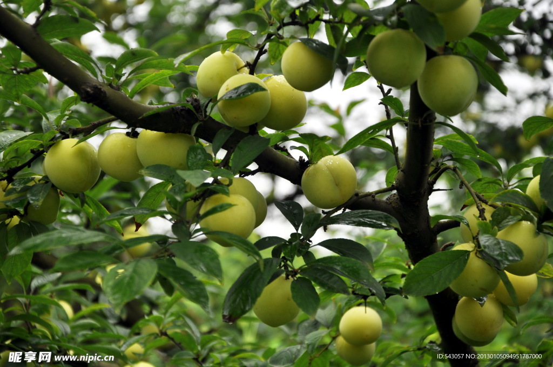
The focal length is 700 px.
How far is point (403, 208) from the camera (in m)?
0.71
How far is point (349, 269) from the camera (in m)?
0.57
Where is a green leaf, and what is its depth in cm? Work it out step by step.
Pixel: (62, 239)
Edge pixels: (12, 249), (117, 238)
Apparent size = √((117 − 12)² + (249 − 238)²) = 106 px
True size ≈ 7.3 cm
Distance = focal length × true size ÷ apparent size = 700 × 7.3 ÷ 106 = 48.2 cm
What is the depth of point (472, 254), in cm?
62.1
